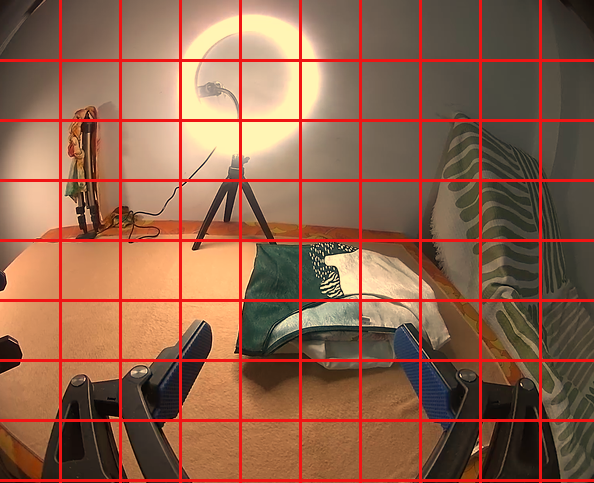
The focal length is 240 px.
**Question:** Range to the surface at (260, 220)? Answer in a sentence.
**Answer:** As far as I can tell, the surface at (260, 220) is 0.481m from the camera.

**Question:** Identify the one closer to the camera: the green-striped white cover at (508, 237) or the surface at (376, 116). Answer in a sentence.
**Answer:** The nearer to the camera, of the green-striped white cover at (508, 237) and the surface at (376, 116), is the green-striped white cover at (508, 237).

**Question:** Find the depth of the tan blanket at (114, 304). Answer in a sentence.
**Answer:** The z-distance from the camera to the tan blanket at (114, 304) is 0.267m.

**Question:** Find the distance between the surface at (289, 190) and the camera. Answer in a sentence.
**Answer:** The surface at (289, 190) is at a depth of 0.583m.

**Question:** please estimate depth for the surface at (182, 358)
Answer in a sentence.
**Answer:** The distance between the lens and the surface at (182, 358) is 0.068m.

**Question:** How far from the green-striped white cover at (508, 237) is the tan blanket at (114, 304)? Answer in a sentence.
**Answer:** In the real scene, the tan blanket at (114, 304) and the green-striped white cover at (508, 237) are separated by 0.751m, point to point.

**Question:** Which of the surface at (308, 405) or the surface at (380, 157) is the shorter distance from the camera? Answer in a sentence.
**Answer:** The surface at (308, 405) and the surface at (380, 157) differ in depth, and the closer of them is the surface at (308, 405).

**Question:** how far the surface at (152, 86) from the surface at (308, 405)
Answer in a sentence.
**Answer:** The estimated distance from the surface at (308, 405) to the surface at (152, 86) is 0.668m.

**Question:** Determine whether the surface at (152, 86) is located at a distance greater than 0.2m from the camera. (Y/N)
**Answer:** Y

